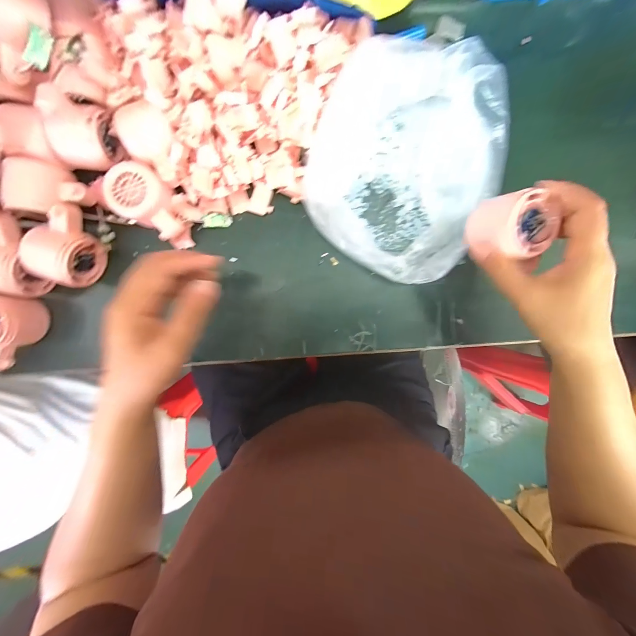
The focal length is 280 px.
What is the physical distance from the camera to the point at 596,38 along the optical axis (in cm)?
32.0

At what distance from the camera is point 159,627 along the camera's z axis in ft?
0.52

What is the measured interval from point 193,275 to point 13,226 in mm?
234

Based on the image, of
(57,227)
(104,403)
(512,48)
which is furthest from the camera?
(512,48)

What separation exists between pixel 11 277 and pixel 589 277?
53.7 centimetres

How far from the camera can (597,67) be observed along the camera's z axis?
32.9 centimetres

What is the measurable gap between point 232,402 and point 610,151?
0.64 meters

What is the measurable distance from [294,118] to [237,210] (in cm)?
11.7

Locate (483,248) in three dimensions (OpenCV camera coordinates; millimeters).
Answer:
(152, -64, 255)

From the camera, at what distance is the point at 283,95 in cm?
26.6

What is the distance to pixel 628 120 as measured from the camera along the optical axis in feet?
1.16

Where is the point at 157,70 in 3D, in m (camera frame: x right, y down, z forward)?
(-0.152, -0.235, 0.265)

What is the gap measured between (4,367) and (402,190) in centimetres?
51.6

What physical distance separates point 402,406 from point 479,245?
26.5cm

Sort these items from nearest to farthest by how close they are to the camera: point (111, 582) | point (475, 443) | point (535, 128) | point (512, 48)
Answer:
point (111, 582) → point (512, 48) → point (535, 128) → point (475, 443)

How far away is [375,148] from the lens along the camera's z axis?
331 millimetres

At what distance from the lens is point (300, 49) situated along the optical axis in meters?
0.26

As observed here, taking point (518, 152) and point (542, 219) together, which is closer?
point (542, 219)

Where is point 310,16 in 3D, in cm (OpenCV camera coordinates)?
(-0.7, -27.9, 25.8)

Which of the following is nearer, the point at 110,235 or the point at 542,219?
the point at 542,219

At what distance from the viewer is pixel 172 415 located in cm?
66.5

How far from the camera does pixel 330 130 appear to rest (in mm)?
304
